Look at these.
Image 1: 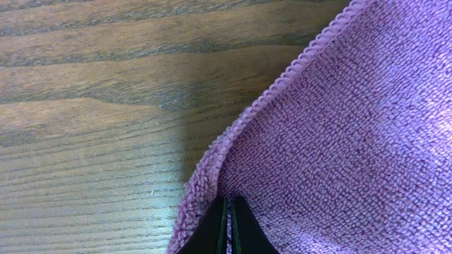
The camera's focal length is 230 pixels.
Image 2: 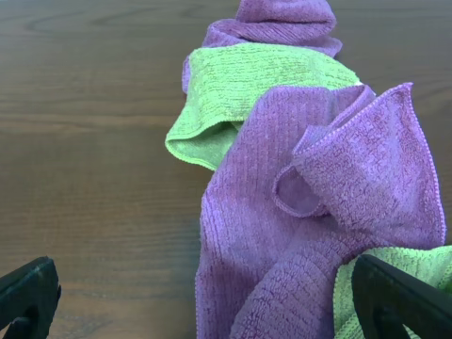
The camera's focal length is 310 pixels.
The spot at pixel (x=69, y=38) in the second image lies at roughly 41.0 cm from the camera.
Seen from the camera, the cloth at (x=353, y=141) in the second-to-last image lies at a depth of 8.3 cm.
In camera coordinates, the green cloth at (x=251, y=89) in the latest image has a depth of 25.1 cm.
